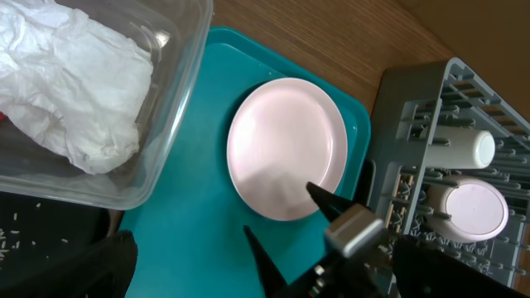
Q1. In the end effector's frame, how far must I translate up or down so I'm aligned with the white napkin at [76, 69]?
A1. 1.3 inches up

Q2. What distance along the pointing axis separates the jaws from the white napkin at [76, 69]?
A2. 6.5 inches

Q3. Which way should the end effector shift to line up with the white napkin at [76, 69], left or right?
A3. left

